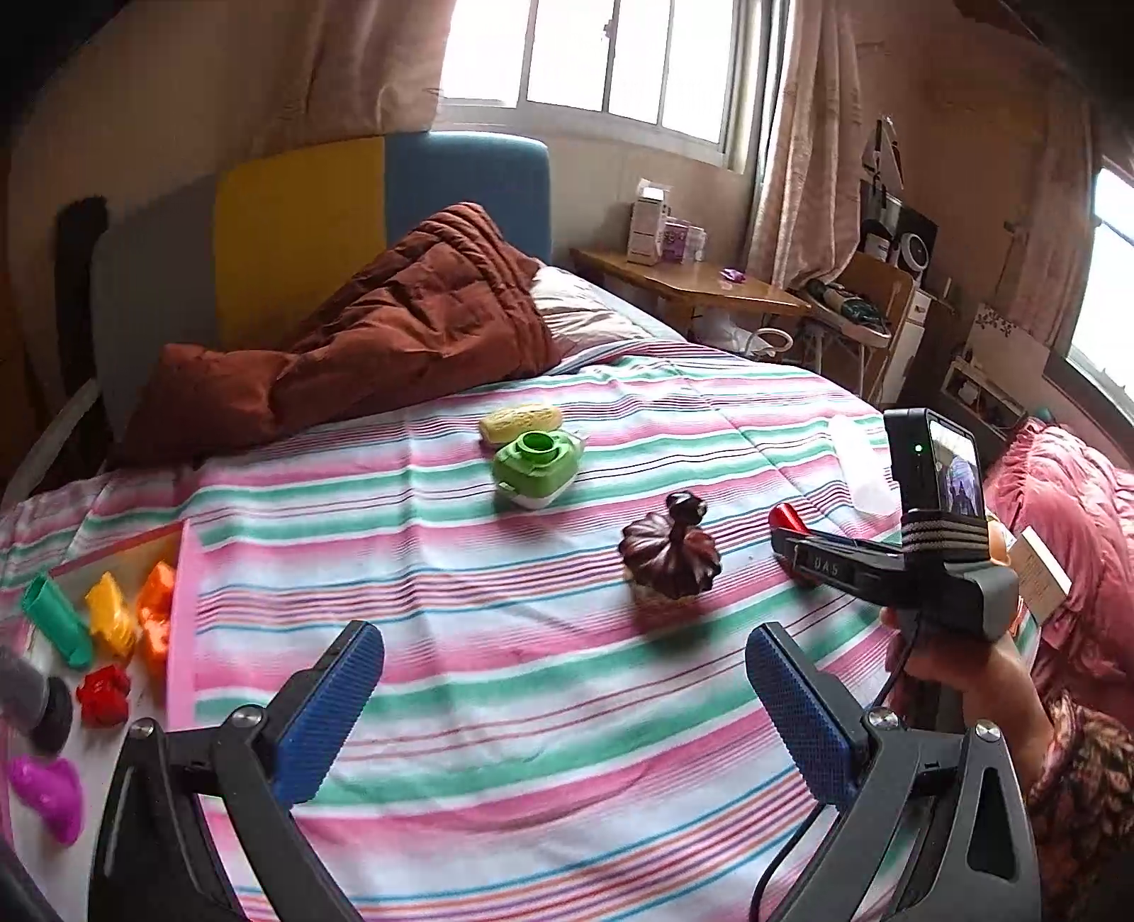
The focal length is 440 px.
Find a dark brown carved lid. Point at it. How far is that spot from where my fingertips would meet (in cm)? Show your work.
Where the fingertips would meet: pixel (562, 610), depth ≈ 13.1 cm
Dark brown carved lid: pixel (670, 557), depth ≈ 23.8 cm
Forward = object depth − fingertip depth = 23.8 − 13.1 = 10.7 cm
Right of the fingertips ≈ 6.1 cm
Down from the fingertips ≈ 0.0 cm
Distance = √(forward² + right² + down²) = √(10.7² + 6.1² + 0.0²) = 12.3 cm
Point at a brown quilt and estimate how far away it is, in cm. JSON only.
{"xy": [397, 327], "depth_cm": 39.1}
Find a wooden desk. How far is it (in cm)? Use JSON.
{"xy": [688, 281], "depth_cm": 93.3}
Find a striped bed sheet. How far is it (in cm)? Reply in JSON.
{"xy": [497, 625], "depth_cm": 23.4}
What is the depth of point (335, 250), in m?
0.679
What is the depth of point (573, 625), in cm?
23.9
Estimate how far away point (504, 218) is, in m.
0.796
